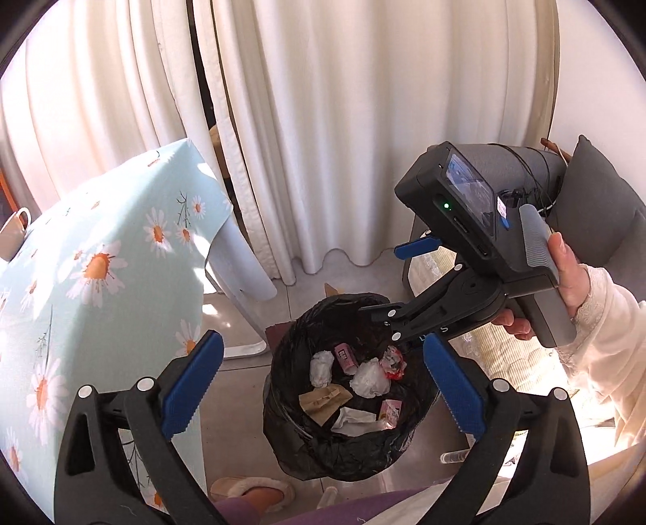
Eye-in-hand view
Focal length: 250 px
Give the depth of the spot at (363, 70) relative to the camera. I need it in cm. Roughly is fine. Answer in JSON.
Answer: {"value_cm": 54}
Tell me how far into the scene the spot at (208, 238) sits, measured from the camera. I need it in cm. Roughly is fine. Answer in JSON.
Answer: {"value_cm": 38}
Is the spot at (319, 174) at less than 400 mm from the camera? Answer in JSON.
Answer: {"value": false}
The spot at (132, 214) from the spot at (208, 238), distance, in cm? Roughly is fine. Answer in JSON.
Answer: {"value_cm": 20}
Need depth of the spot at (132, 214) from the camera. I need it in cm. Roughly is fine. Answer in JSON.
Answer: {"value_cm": 18}
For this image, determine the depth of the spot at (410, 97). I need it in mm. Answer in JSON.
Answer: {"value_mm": 611}
